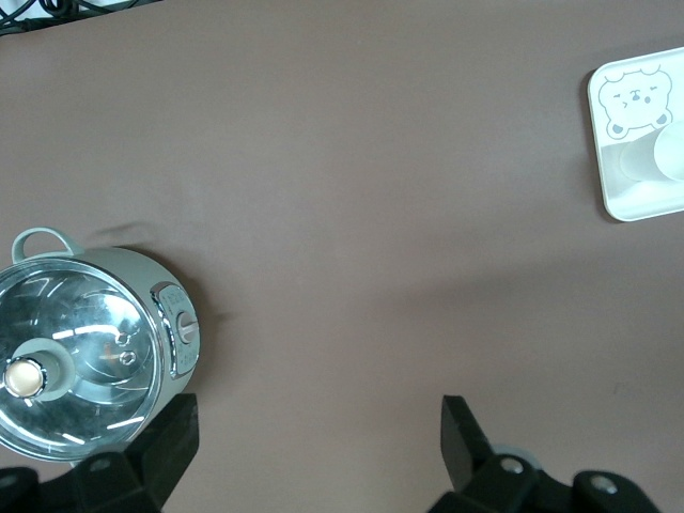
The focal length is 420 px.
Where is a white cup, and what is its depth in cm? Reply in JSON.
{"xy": [654, 157], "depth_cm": 54.5}
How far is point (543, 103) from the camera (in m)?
0.580
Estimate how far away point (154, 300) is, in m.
0.492
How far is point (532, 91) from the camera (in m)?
0.579
